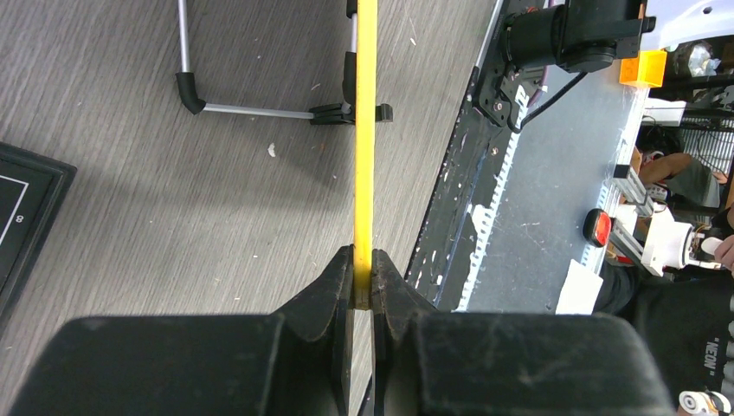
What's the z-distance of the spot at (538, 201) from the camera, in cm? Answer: About 57.4 cm from the camera.
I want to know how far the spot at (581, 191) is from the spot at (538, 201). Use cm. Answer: Straight line: 16.2 cm.
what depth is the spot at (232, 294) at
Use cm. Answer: Approximately 28.4 cm.
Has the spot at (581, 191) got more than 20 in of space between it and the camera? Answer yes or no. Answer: Yes
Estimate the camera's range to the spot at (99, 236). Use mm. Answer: I'd estimate 225 mm.
